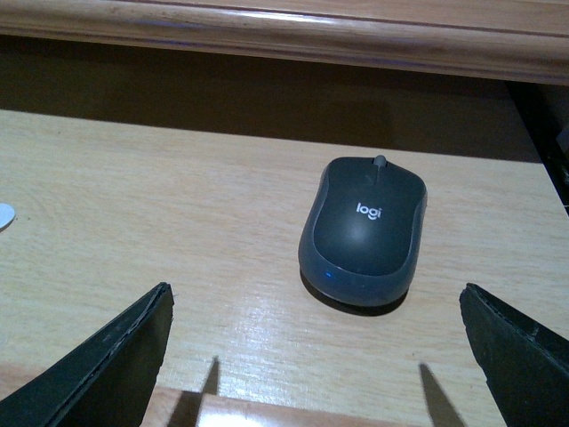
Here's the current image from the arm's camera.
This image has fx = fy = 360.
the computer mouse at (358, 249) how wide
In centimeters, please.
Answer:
5.4 centimeters
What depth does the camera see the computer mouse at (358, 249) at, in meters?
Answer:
0.156 meters
